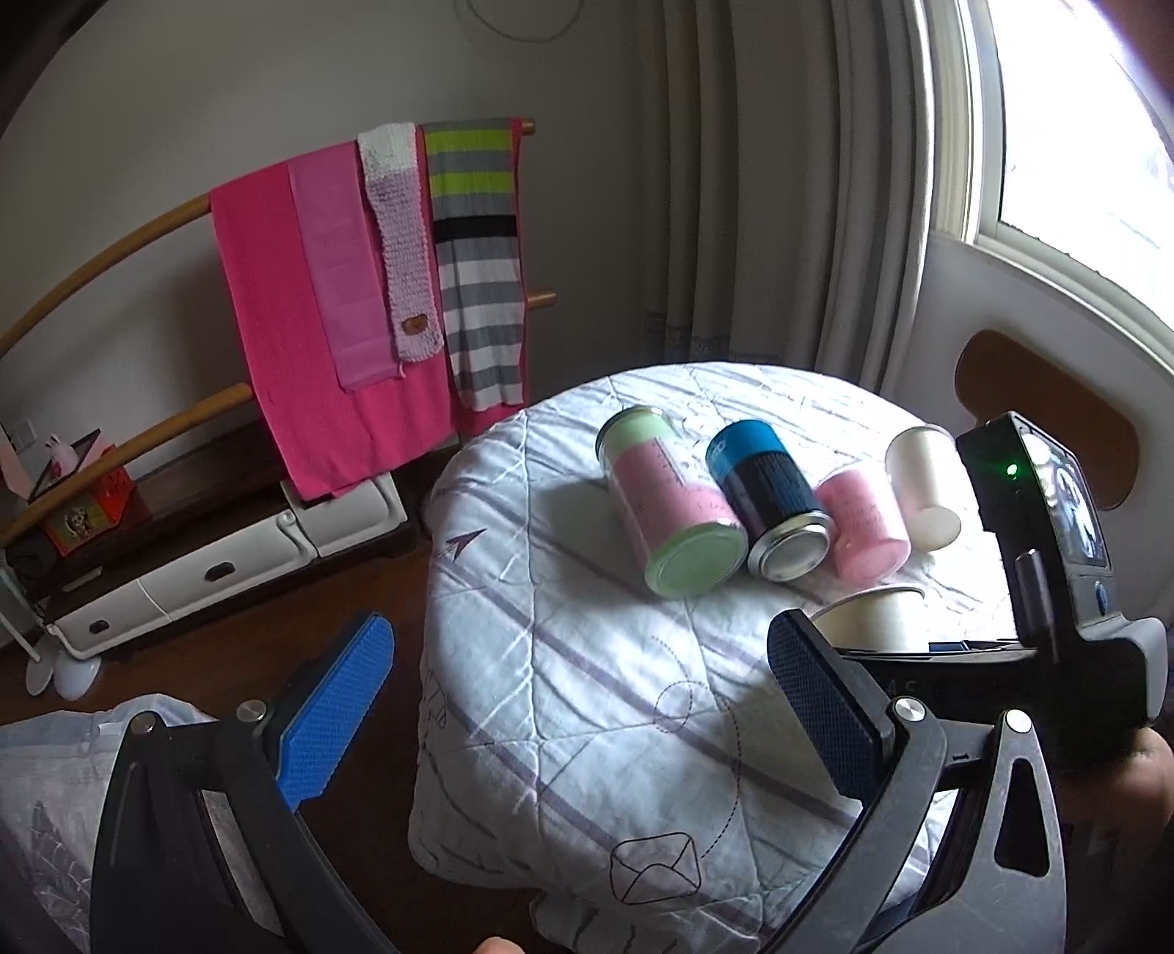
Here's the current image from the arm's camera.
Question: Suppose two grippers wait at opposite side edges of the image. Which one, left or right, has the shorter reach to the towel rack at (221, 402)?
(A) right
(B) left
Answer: (B)

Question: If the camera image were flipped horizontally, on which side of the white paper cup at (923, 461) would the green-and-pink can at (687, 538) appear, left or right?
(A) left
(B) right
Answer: (B)

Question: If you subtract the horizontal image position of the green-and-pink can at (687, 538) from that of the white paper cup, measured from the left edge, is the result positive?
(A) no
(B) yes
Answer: (B)

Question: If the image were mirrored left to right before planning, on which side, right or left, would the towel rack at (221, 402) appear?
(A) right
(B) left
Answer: (A)

